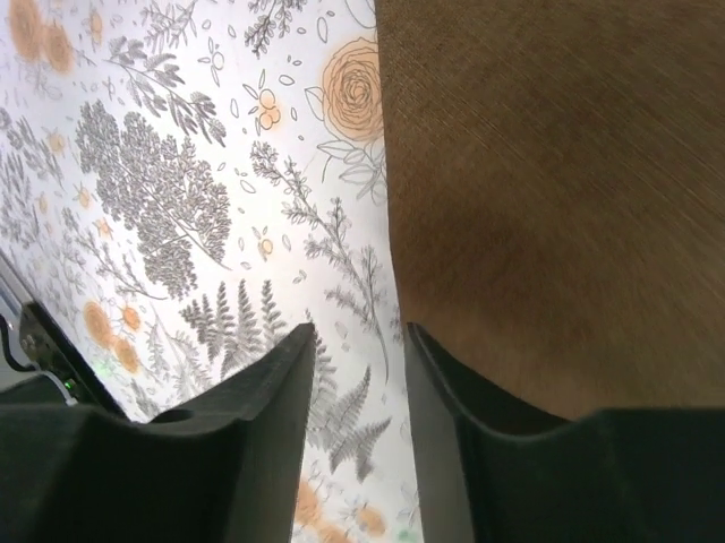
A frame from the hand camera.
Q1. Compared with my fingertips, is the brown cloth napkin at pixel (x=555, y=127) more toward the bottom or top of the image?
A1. The brown cloth napkin at pixel (x=555, y=127) is closer to the top edge than the fingertips.

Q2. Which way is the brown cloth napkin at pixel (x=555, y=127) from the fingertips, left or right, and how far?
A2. Estimate: 6.4 cm right.

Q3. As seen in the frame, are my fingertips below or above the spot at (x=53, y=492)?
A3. The fingertips appear above the spot at (x=53, y=492) in the frame.

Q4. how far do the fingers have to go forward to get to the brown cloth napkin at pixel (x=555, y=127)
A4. About 4.9 cm along the axis.

